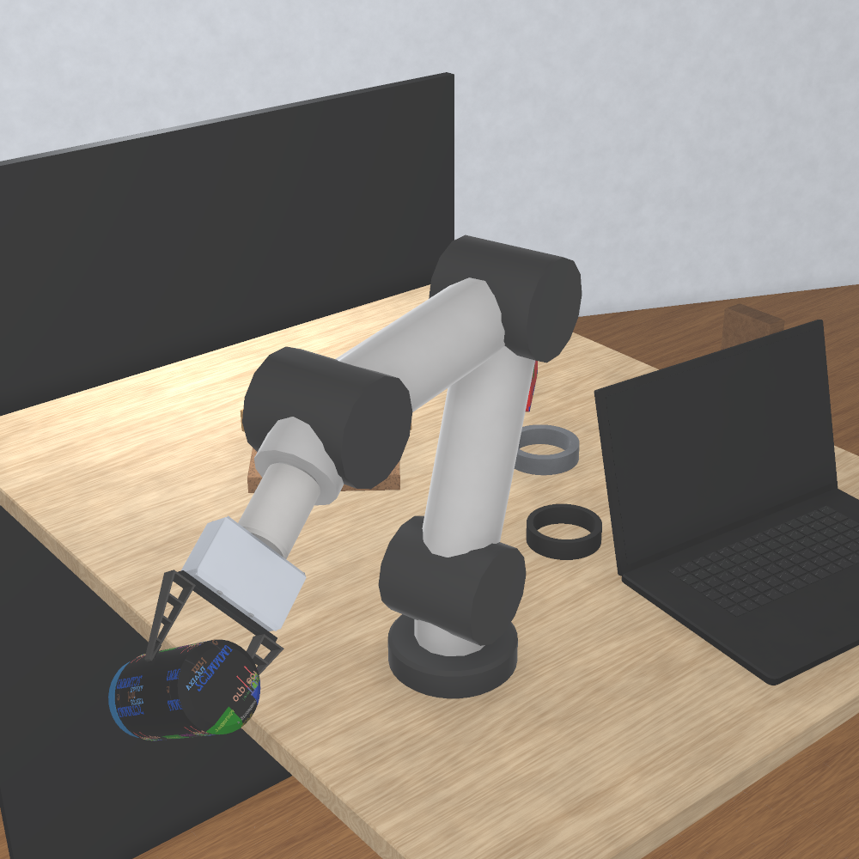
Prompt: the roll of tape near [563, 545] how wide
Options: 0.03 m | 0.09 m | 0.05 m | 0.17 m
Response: 0.09 m

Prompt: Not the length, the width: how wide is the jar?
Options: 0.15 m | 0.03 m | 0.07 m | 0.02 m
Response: 0.07 m

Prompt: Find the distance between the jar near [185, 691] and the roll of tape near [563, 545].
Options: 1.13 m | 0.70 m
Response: 0.70 m

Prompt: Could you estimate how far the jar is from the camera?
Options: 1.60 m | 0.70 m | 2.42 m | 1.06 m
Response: 1.06 m

